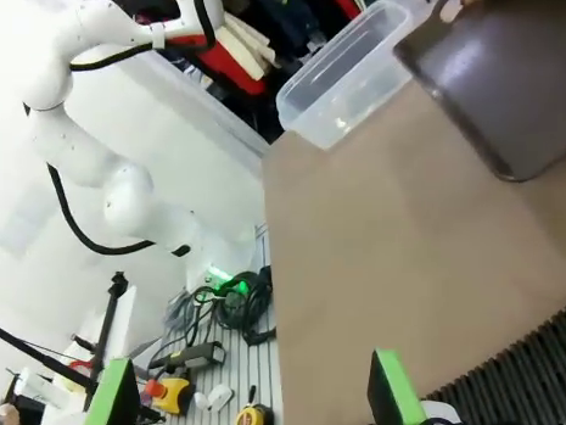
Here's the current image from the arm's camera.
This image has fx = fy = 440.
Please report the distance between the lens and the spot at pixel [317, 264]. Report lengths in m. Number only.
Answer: 0.681
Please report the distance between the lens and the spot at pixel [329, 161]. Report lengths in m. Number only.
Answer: 0.837
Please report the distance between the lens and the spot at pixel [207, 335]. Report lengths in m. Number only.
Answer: 1.021
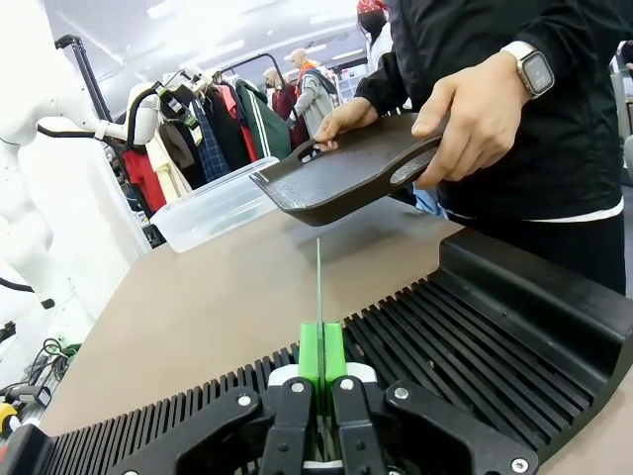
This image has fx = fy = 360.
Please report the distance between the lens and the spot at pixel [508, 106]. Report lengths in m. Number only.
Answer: 0.286
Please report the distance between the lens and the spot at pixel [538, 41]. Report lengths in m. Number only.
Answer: 0.278
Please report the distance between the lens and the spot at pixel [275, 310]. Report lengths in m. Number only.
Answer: 0.385
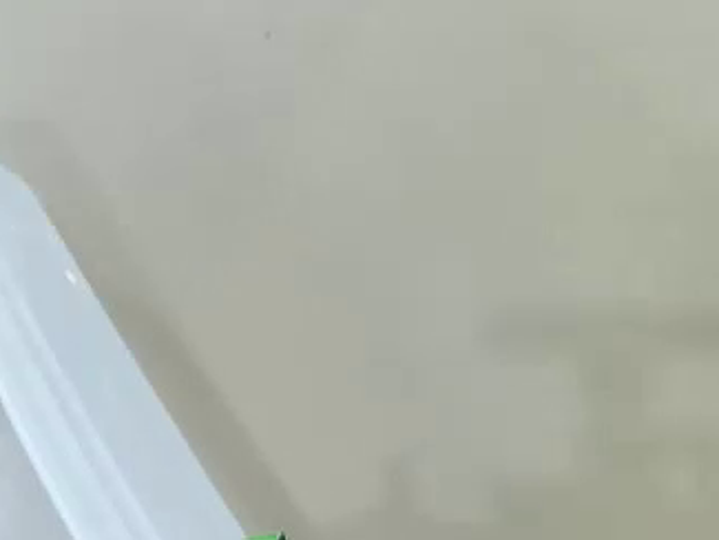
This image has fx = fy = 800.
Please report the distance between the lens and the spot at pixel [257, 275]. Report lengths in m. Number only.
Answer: 0.277
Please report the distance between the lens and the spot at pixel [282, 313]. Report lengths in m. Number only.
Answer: 0.272
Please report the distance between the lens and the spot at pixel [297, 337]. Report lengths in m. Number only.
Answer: 0.269
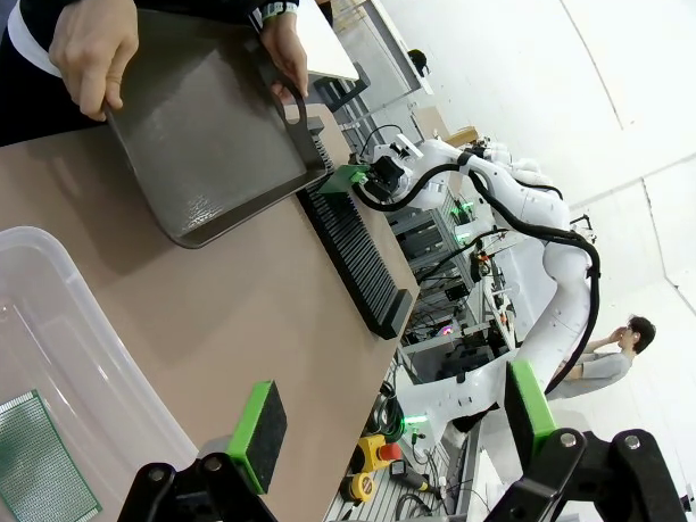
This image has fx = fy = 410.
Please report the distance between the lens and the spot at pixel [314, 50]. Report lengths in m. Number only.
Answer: 1.192
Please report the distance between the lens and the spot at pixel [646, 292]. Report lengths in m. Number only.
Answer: 3.840
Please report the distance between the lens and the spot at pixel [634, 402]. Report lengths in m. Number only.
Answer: 2.799
